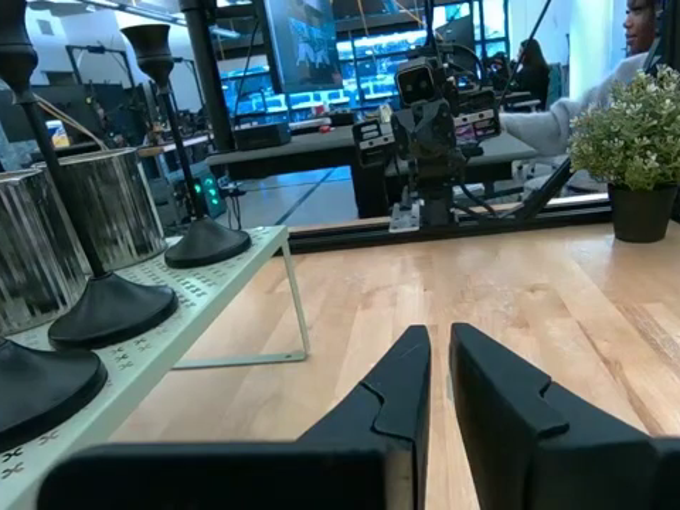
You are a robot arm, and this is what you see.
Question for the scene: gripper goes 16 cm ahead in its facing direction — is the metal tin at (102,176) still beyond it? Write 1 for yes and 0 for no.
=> 1
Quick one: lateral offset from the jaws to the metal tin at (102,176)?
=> Looks like 23.5 cm left.
